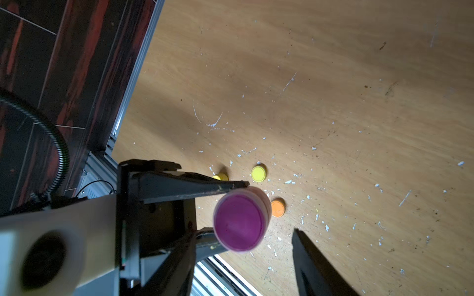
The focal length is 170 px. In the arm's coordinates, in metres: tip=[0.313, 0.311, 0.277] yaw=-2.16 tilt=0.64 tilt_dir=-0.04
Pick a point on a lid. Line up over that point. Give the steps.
Lid: at (239, 222)
Where the gripper would land: (240, 241)
Error right in the picture ≈ 0.000 m
Error up in the picture ≈ 0.011 m
Picture right, in the arm's axes = (cos(yaw), sin(yaw)) = (cos(-2.16), sin(-2.16)) = (-0.556, -0.831)
Picture up, in the arm's axes = (-sin(yaw), cos(yaw)) = (0.831, -0.556)
Move = error right · picture right + error up · picture up = 0.000 · (-0.556, -0.831) + 0.011 · (0.831, -0.556) = (0.009, -0.006) m
Goal = tip + move = (0.313, 0.311) + (0.009, -0.006) = (0.322, 0.305) m
Distance to move = √(0.009² + (-0.006)²) = 0.011 m
Already lined up (within 0.02 m)? 0.011 < 0.02, so yes
